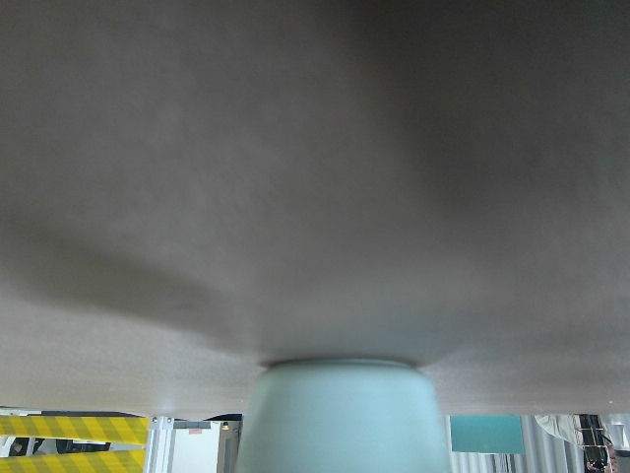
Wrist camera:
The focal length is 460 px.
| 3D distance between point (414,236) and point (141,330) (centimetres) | 7 |
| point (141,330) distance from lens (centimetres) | 9 |
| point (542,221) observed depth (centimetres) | 4 |
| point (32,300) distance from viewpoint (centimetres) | 7 |
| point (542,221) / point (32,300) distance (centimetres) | 7 |
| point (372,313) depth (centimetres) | 8 |
